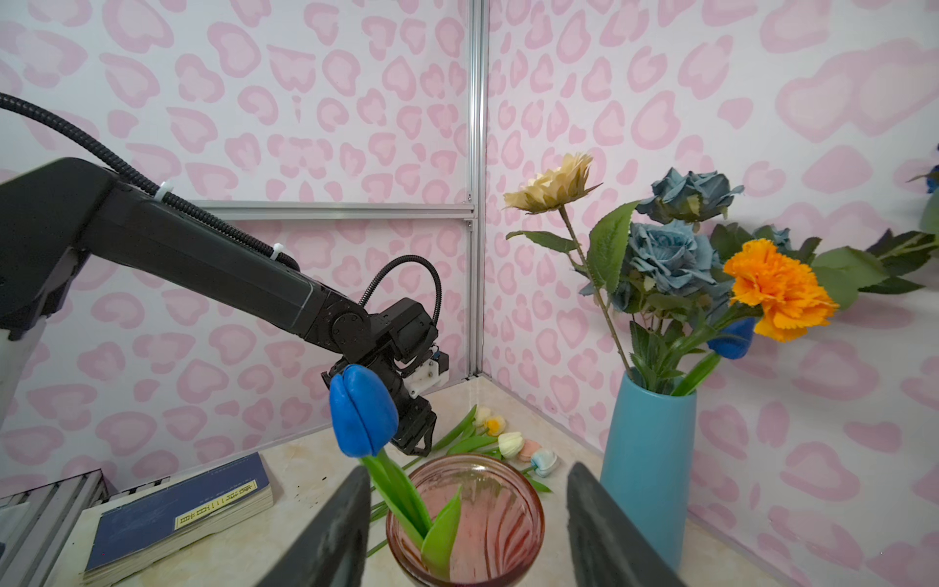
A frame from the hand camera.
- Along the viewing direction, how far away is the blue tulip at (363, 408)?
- around 16.3 cm
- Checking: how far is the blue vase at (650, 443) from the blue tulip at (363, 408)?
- around 31.8 cm
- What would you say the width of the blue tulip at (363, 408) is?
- around 3.1 cm
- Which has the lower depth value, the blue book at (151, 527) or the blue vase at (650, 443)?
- the blue vase
